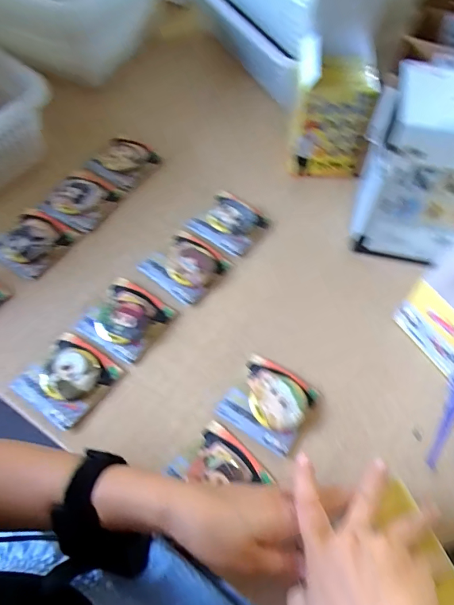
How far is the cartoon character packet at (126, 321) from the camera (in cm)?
47.9
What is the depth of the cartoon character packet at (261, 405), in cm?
43.8
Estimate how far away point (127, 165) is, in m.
0.588
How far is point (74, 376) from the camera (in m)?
0.439
